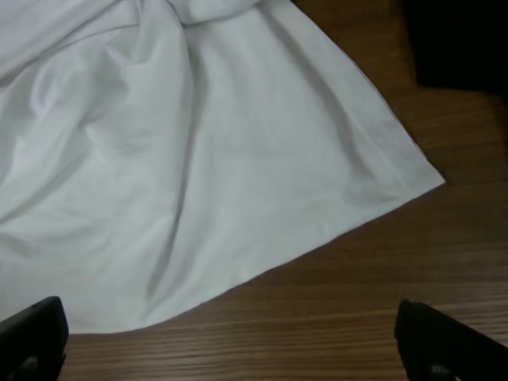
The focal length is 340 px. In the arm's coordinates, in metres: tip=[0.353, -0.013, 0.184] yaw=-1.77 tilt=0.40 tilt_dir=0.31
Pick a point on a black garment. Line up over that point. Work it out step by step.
Black garment: pixel (493, 47)
Going straight down, the gripper lands at: (285, 212)
Gap right in the image ≈ 0.143 m
Gap up in the image ≈ 0.124 m
Image right, in the arm's axes = (cos(yaw), sin(yaw)) = (cos(-1.77), sin(-1.77)) = (-0.198, -0.980)
Image up, in the arm's axes = (-sin(yaw), cos(yaw)) = (0.980, -0.198)
Move = gap right · image right + gap up · image up = 0.143 · (-0.198, -0.980) + 0.124 · (0.980, -0.198) = (0.093, -0.165) m
New position = tip + move = (0.353, -0.013) + (0.093, -0.165) = (0.446, -0.178) m
Length of the move = √(0.093² + (-0.165)²) = 0.189 m
Lined up before moving (within 0.02 m)? 0.189 ≥ 0.02, so no
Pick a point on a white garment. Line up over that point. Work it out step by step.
White garment: pixel (155, 142)
Going straight down, the gripper lands at: (285, 212)
Gap right in the image ≈ -0.117 m
Gap up in the image ≈ 0.059 m
Image right, in the arm's axes = (cos(yaw), sin(yaw)) = (cos(-1.77), sin(-1.77)) = (-0.198, -0.980)
Image up, in the arm's axes = (-sin(yaw), cos(yaw)) = (0.980, -0.198)
Move = gap right · image right + gap up · image up = -0.117 · (-0.198, -0.980) + 0.059 · (0.980, -0.198) = (0.081, 0.103) m
New position = tip + move = (0.353, -0.013) + (0.081, 0.103) = (0.434, 0.090) m
Length of the move = √(0.081² + 0.103²) = 0.131 m
Lined up before moving (within 0.02 m)? 0.131 ≥ 0.02, so no
